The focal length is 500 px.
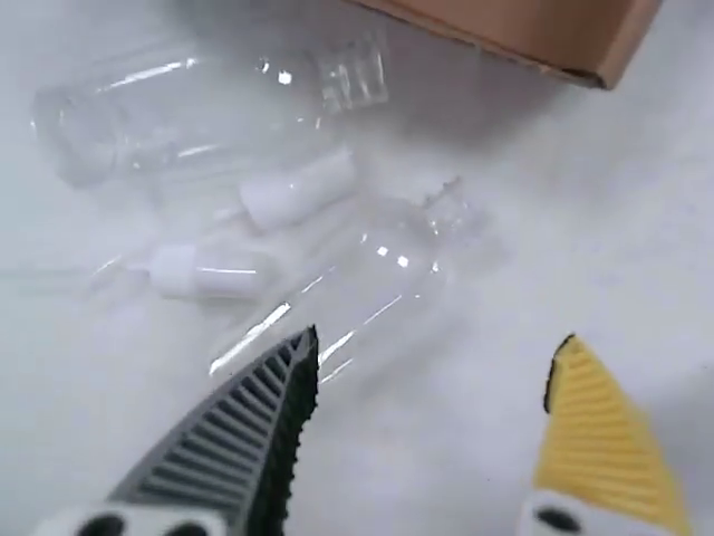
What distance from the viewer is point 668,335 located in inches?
6.94

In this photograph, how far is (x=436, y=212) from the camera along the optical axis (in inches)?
7.25

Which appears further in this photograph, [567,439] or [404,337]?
[404,337]

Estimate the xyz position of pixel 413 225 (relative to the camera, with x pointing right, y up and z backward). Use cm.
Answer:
(2.1, 1.7, -18.8)

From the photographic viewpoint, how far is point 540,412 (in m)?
0.20

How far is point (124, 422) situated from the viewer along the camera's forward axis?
0.27 m

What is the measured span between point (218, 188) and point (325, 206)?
0.05 m

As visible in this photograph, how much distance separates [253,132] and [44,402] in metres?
0.21

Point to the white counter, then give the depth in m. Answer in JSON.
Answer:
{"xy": [580, 212], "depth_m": 0.171}

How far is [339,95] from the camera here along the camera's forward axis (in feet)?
0.59

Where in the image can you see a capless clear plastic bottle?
[357, 285]

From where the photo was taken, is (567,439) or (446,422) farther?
(446,422)

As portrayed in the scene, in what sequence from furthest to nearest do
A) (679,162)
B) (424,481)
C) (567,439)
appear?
(424,481) > (679,162) > (567,439)

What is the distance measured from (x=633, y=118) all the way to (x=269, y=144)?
12.5 centimetres

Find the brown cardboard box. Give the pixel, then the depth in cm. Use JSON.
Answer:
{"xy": [536, 29], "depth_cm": 15.2}

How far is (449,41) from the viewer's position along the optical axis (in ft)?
0.54

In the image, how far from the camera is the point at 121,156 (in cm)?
21.3

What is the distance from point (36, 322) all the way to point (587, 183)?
26.7cm

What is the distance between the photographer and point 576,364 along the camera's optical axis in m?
0.11

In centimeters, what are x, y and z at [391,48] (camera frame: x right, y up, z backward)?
(1.1, 7.4, -16.9)
